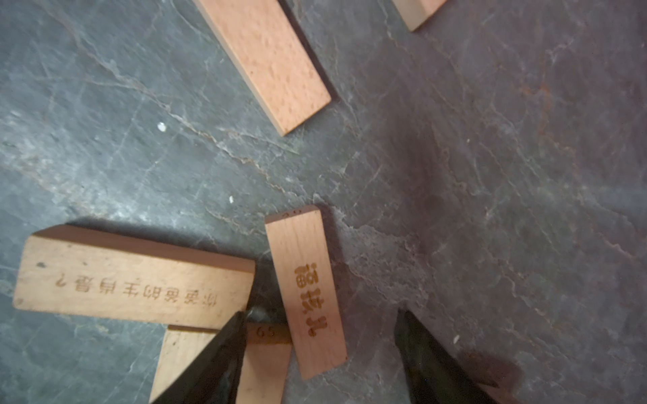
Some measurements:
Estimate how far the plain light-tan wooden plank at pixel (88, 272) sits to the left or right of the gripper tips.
8.6 cm left
